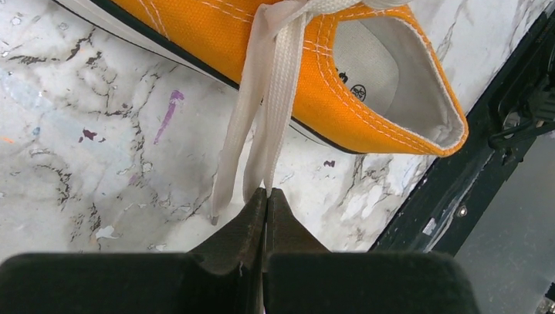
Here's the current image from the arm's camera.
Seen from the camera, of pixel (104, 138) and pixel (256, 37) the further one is pixel (104, 138).
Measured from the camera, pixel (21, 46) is 12.0cm away.
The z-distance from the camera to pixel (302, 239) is 8.8cm.
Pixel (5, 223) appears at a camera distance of 13.4cm.
